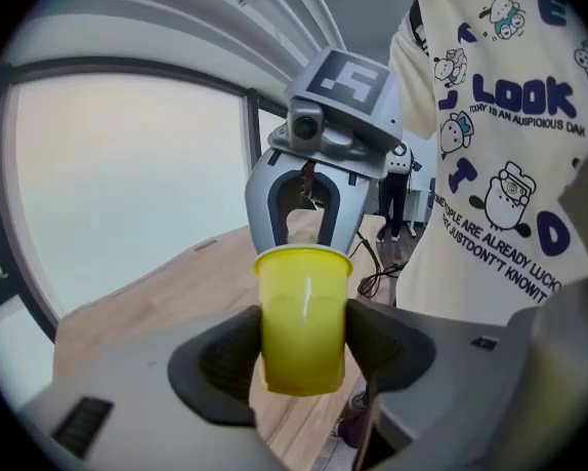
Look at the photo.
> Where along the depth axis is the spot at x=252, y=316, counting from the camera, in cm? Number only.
7.7
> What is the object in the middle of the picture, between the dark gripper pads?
It is a yellow cup.
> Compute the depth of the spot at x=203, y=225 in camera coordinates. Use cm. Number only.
95.9
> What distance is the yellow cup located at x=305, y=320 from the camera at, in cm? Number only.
7.2
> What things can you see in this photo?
There is a yellow cup, robot grippers, a wooden surface, a dark cable, and a white cloth with cartoon drawings and lettering.
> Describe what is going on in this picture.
A yellow cup is between the dark pads of a gripper while another grey robot gripper reaches it from above, with a wooden surface and a printed white cloth behind.
